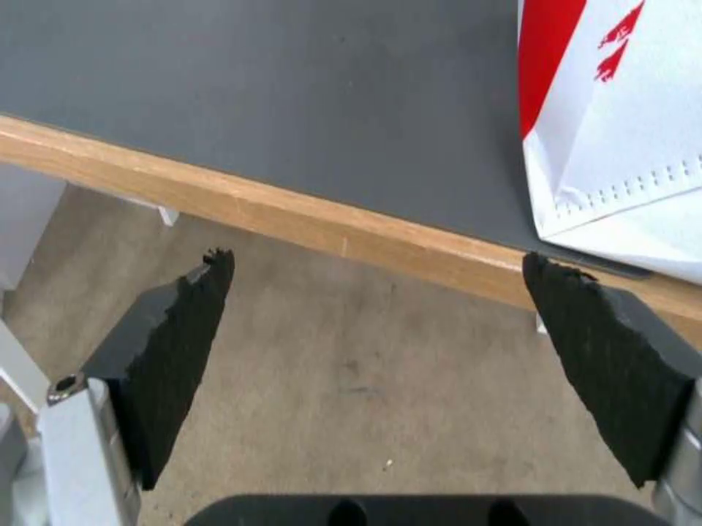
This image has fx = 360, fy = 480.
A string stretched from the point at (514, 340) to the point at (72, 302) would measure 129.0 centimetres.
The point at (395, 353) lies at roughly 101.5 centimetres from the camera.
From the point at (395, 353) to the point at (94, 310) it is 86.7 centimetres.
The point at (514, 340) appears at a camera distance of 104.8 centimetres.
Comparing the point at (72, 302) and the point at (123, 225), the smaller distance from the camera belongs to the point at (72, 302).
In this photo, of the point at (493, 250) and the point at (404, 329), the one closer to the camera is the point at (493, 250).
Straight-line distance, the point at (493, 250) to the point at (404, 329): 87.3 centimetres.
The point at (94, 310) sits 101.6 centimetres from the camera.
